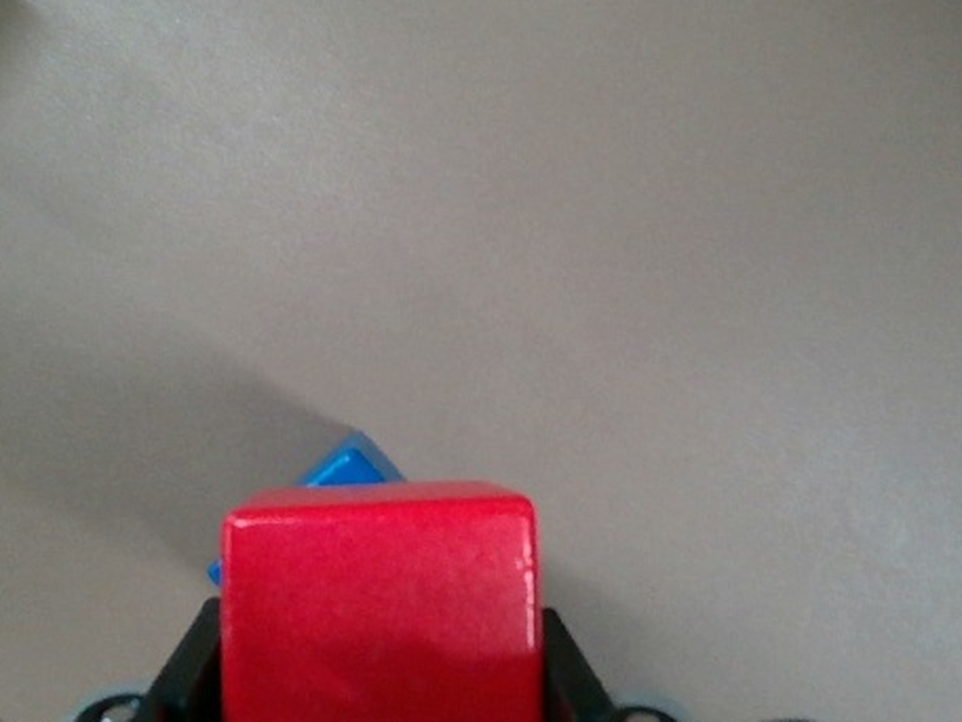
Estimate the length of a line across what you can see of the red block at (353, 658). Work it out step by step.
Actual size: about 5.0 cm
Edge pixels: (221, 663), (540, 651)
Size in pixels = sqrt((540 - 221)^2 + (663 - 651)^2) = 319 px
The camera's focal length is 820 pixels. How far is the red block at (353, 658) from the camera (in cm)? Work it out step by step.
Distance from the camera = focal length * actual size / size in pixels = 820 * 5.0 / 319 = 12.9 cm
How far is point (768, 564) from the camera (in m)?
0.262
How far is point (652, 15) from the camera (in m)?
0.261
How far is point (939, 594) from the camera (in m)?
0.265
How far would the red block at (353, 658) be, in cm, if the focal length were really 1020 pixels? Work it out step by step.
Distance from the camera = focal length * actual size / size in pixels = 1020 * 5.0 / 319 = 16.0 cm
